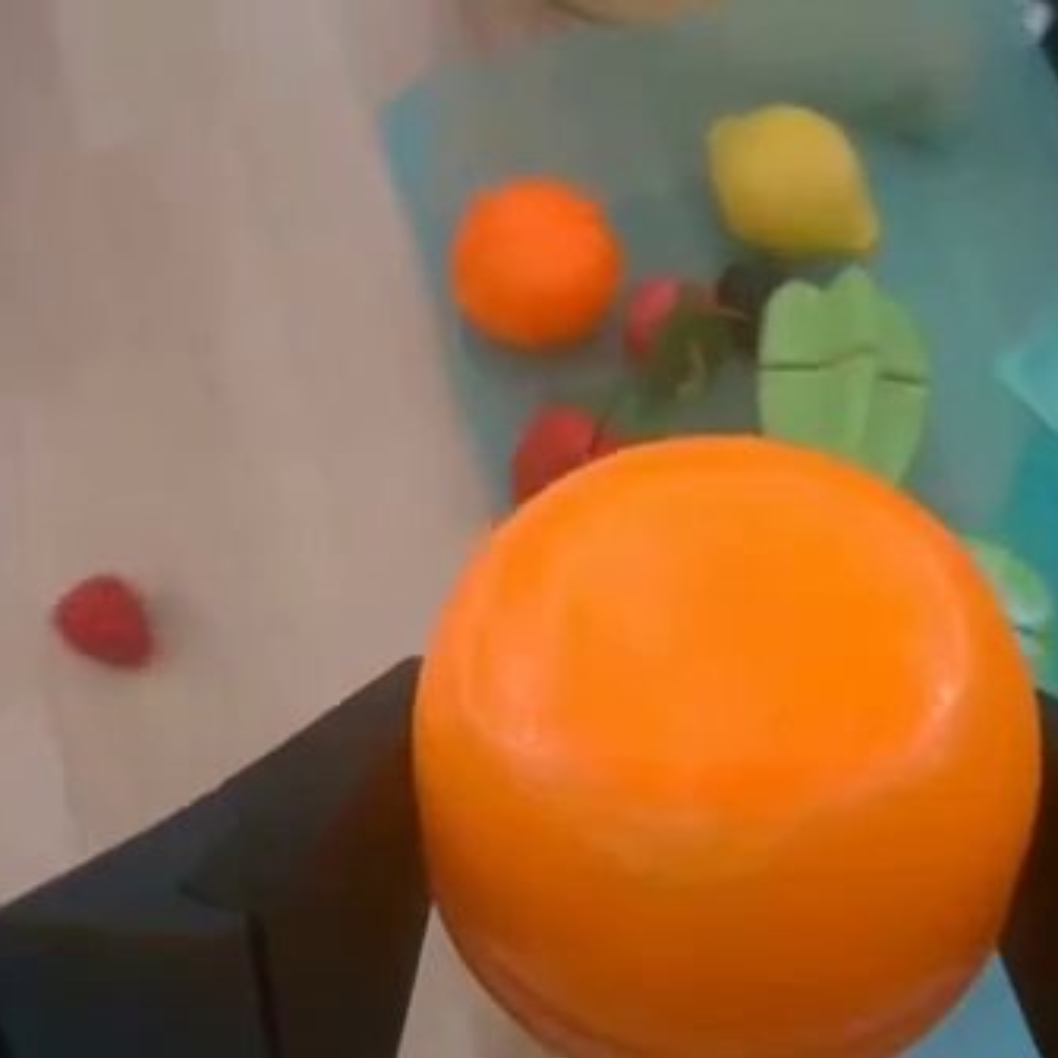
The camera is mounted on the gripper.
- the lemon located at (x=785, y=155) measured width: 4.4 cm.
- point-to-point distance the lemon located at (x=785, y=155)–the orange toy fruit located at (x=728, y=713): 27.4 cm.
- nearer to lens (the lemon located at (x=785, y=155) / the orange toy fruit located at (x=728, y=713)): The orange toy fruit.
